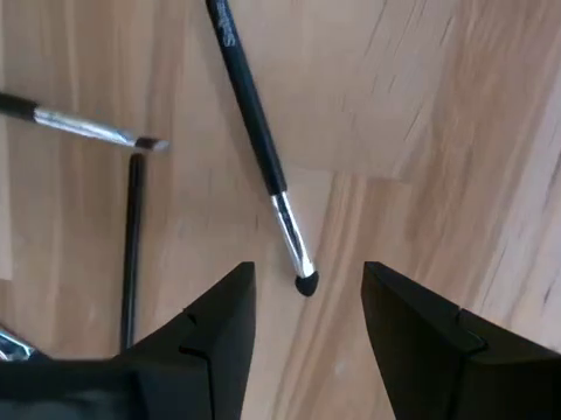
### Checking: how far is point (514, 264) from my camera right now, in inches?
5.3

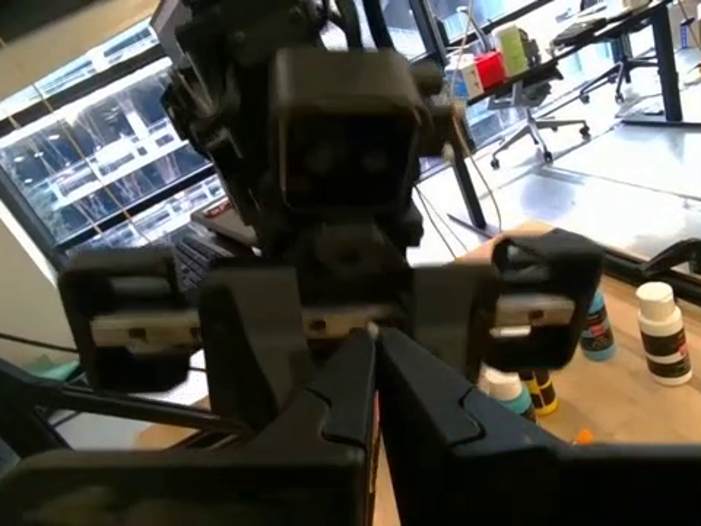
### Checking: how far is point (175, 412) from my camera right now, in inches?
22.7

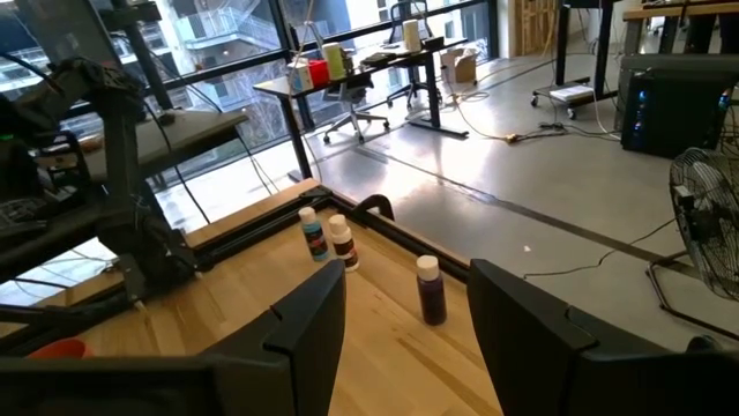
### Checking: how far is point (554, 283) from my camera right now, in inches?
65.4

